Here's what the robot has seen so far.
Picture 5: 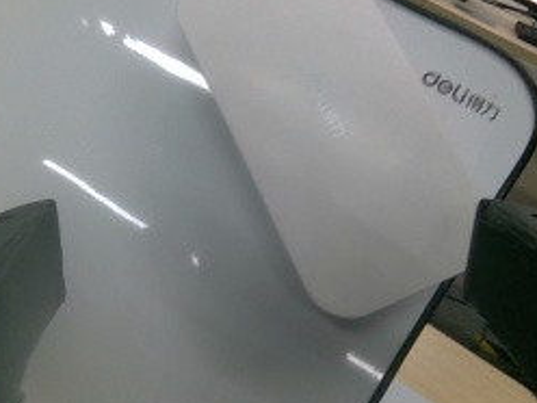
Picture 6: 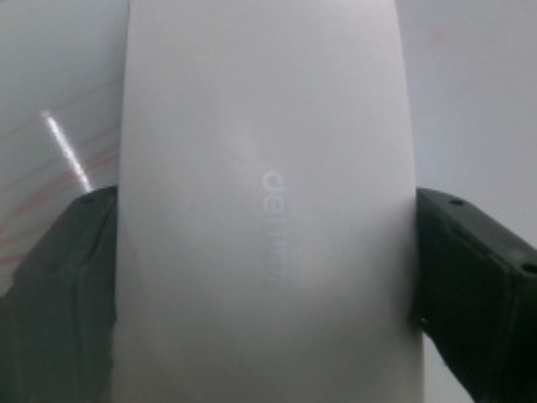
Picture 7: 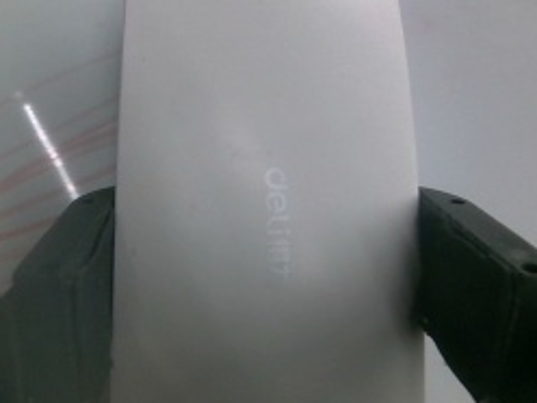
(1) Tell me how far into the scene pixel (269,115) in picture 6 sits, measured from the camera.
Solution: 9.3 cm
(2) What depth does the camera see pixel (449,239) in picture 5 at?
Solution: 15.4 cm
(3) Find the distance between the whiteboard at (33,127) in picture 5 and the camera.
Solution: 18.5 cm
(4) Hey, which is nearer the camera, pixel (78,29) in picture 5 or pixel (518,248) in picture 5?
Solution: pixel (518,248) in picture 5
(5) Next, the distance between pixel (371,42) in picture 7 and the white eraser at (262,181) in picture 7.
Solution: 3.8 cm
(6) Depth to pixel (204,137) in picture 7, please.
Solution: 8.9 cm
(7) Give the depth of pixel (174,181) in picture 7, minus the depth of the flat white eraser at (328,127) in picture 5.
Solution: -7.5 cm
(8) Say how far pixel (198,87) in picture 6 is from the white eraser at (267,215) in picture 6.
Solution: 2.9 cm
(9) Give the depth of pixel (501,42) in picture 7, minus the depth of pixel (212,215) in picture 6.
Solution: 5.7 cm
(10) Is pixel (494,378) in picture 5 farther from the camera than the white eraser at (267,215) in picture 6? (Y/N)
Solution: Y
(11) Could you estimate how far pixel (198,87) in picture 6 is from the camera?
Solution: 9.3 cm
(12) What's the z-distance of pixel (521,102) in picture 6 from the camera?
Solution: 14.3 cm
